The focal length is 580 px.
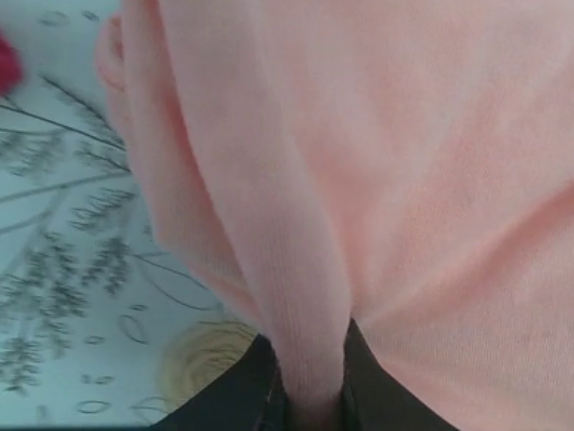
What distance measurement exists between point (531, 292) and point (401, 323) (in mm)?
38

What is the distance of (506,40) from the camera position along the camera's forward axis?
146mm

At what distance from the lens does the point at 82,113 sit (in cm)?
15.1

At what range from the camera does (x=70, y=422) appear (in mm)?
169

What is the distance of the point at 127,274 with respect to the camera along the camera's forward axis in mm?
160

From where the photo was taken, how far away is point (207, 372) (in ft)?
0.55

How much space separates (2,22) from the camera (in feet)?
0.48

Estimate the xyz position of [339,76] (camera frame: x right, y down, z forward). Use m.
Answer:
(0.013, -0.033, 0.141)

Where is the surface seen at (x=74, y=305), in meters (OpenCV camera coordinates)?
(-0.058, 0.025, 0.162)

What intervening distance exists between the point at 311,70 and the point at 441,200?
0.156 feet

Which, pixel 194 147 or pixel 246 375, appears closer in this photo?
pixel 246 375

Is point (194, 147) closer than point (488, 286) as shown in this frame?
Yes

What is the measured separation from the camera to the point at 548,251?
0.16 meters

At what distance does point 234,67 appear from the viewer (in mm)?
126

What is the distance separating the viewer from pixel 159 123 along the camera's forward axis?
0.415 ft

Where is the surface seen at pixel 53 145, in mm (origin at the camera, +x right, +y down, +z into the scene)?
(-59, -17, 152)

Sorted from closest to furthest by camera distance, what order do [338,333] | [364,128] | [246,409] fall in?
[246,409] → [338,333] → [364,128]

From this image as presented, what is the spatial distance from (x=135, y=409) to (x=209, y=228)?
71 mm

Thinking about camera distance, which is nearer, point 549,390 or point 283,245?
point 283,245

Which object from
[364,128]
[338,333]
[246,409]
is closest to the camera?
[246,409]

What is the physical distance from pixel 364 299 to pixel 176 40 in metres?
0.08

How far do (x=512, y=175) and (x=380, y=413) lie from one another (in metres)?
0.09
